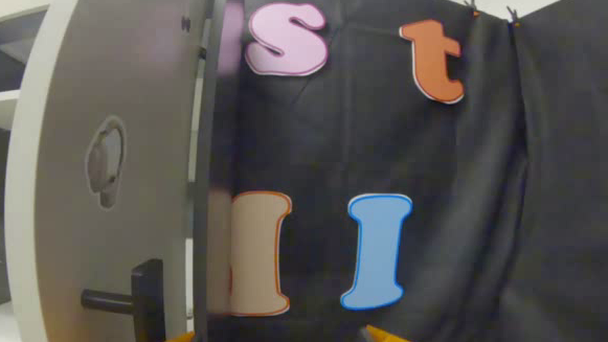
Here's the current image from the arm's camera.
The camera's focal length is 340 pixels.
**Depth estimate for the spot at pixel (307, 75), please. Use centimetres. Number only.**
74.6

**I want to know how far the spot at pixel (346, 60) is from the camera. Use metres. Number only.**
0.765

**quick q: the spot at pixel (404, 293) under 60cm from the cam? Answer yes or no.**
No.

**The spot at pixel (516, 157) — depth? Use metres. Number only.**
0.823

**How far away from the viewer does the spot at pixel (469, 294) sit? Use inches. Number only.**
31.1

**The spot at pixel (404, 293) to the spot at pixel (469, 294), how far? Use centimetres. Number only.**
20.8

